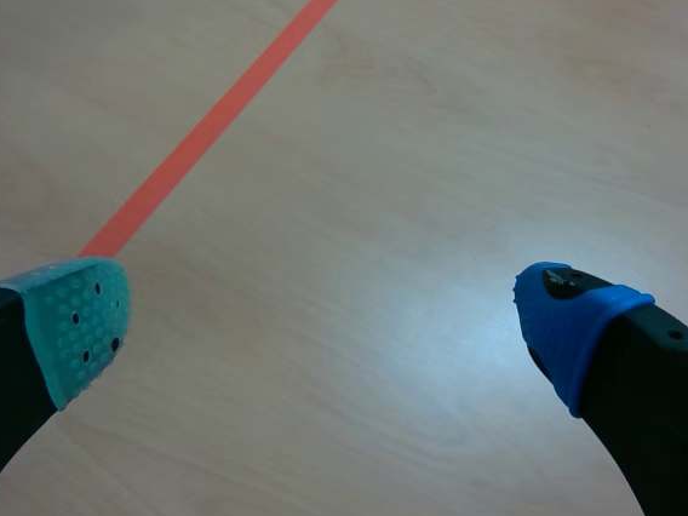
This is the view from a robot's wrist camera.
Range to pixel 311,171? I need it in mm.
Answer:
346 mm
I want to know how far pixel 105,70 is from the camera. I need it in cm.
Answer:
38.4 cm
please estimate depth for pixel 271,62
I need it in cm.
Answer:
39.6 cm
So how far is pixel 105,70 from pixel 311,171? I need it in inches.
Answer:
7.5 in
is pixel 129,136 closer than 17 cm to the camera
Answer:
no
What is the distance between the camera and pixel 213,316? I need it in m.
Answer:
0.298 m
